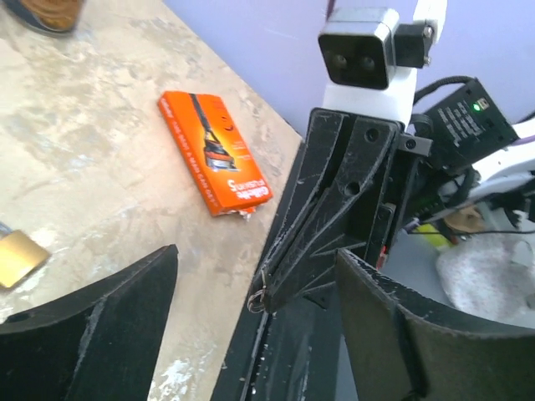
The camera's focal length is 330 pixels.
Which side of the gripper, from the camera's view, would an incorrect description put the brass padlock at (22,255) on, right or left? -> right
If the goal is to get the brass padlock nearer the photo's vertical midline, should I tap its left or right side? -> left
